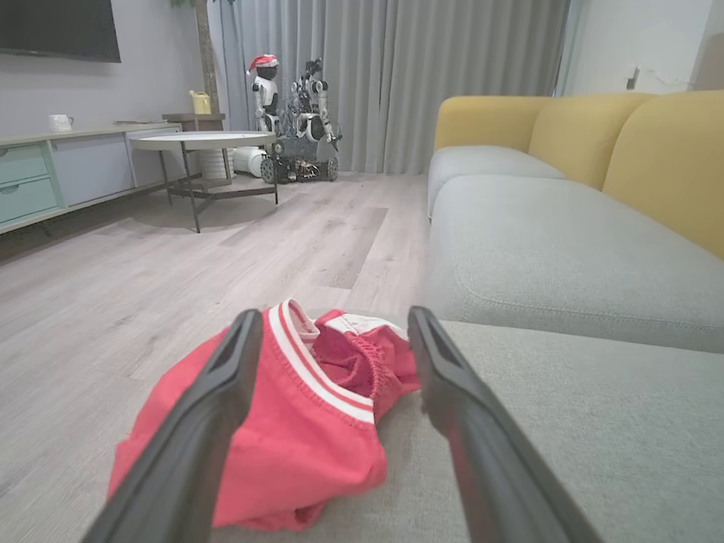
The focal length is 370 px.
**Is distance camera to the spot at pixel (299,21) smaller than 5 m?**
Yes.

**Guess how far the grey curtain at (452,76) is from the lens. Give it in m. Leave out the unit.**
3.392

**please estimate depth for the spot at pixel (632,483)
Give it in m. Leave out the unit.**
0.251

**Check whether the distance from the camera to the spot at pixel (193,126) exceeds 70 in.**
Yes.

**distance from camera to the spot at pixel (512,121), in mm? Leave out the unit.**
2603

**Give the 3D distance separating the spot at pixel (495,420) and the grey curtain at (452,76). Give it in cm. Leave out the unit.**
384.0

